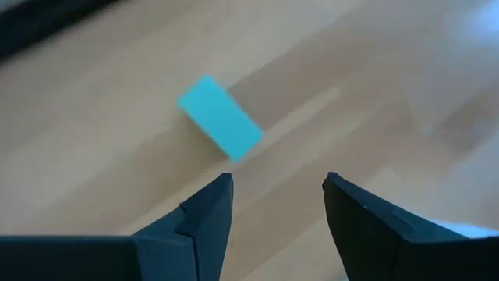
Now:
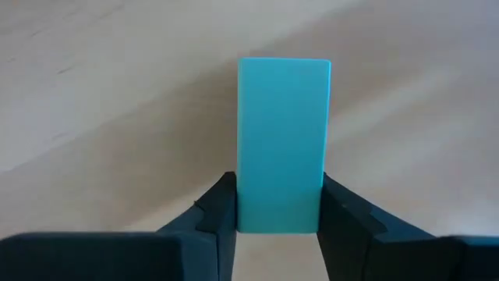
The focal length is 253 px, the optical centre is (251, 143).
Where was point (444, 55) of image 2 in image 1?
[336, 85]
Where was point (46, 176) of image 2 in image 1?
[112, 182]
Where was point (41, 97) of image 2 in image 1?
[109, 137]
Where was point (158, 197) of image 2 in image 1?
[177, 188]
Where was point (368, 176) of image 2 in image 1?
[305, 162]
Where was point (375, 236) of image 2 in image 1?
on the gripper
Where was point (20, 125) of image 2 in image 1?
[98, 153]
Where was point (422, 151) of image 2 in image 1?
[337, 143]
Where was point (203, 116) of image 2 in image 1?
[199, 137]
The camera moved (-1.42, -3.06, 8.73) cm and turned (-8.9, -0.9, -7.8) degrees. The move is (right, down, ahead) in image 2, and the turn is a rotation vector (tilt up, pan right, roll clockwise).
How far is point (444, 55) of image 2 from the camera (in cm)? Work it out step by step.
Match in image 1: (336, 85)
Lens distortion: small
Without the rotation = (336, 85) rotated by (8.9, 0.9, 7.8) degrees = (355, 55)
Parallax in x = 355 − 444 = -89 px
Pixels from centre = 355 − 251 = 104 px
Depth = (focal length × move right − pixels from centre × move ahead) / parallax = (253 × (-1.42) − 104 × 8.73) / (-89) = (-359.26 − 907.92) / (-89) = -1267.18 / (-89) = 14.2 cm
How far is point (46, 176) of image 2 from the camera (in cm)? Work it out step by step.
Match in image 1: (112, 182)
Lens distortion: small
Without the rotation = (112, 182) rotated by (8.9, 0.9, 7.8) degrees = (117, 124)
Parallax in x = 117 − 46 = 71 px
Pixels from centre = 117 − 251 = -134 px
Depth = (focal length × move right − pixels from centre × move ahead) / parallax = (253 × (-1.42) − (-134) × 8.73) / 71 = (-359.26 − (-1169.82)) / 71 = 810.56 / 71 = 11.4 cm
